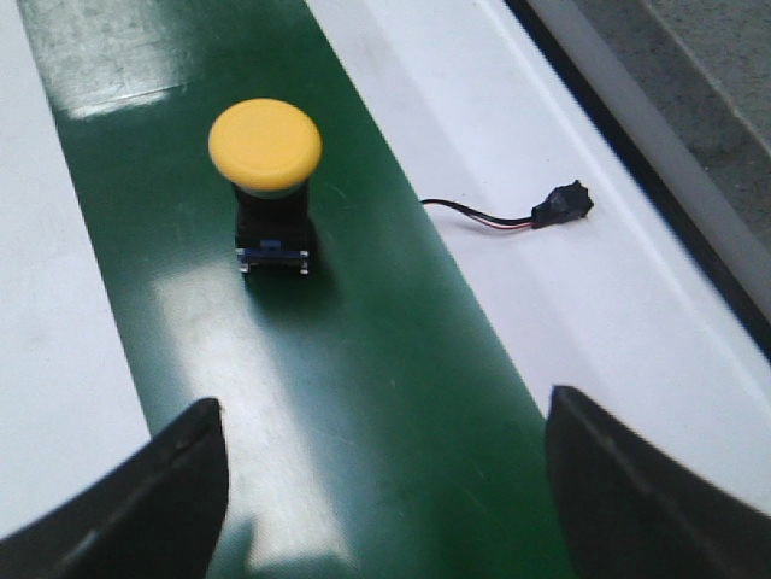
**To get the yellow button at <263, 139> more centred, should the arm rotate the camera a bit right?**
no

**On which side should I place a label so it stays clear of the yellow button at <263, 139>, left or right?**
right

